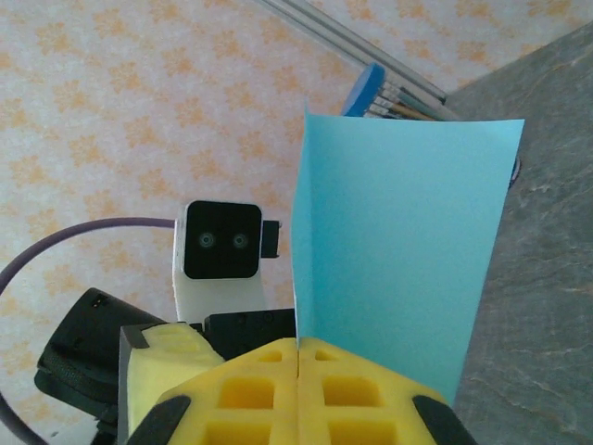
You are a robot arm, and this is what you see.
Looking at the surface at (90, 204) and the surface at (570, 101), what sits nearer the lens is the surface at (570, 101).
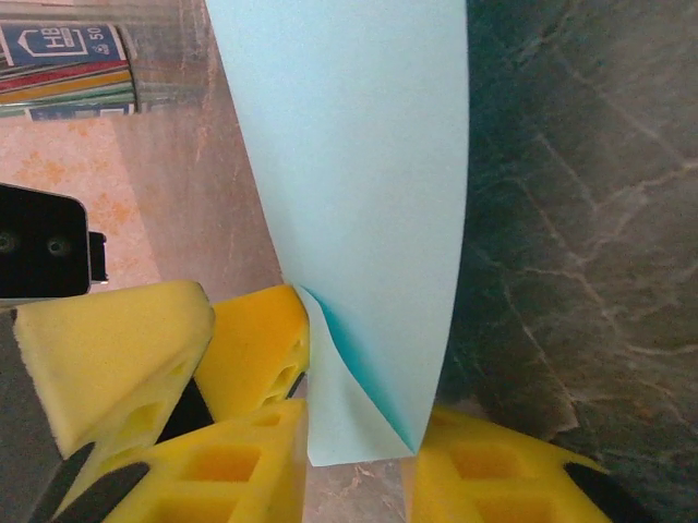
Looking at the surface at (216, 353) and the surface at (390, 299), what sits nearer the lens is the surface at (390, 299).
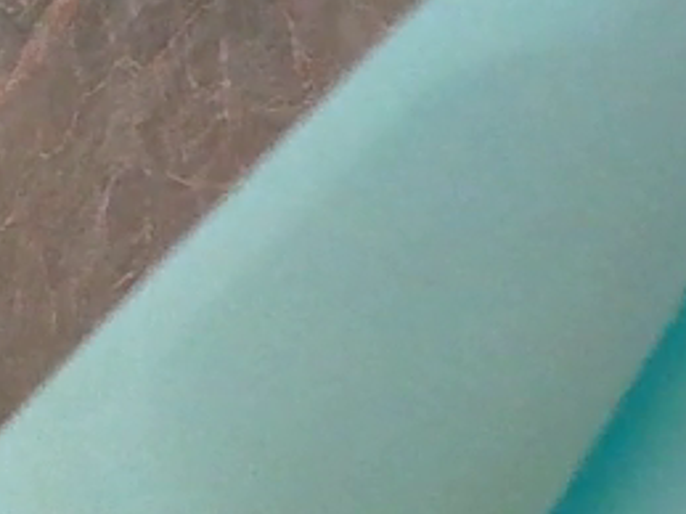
Looking at the surface at (49, 133) and the surface at (605, 419), what sits nearer the lens is the surface at (605, 419).
